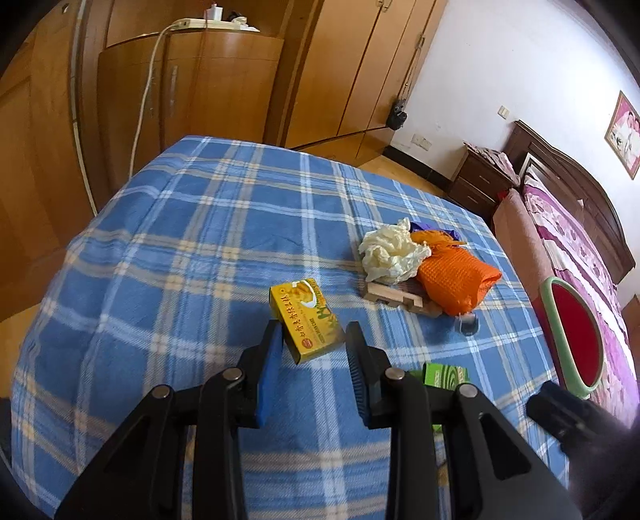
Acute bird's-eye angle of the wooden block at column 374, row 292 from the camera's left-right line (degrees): 7
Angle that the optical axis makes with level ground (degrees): 45
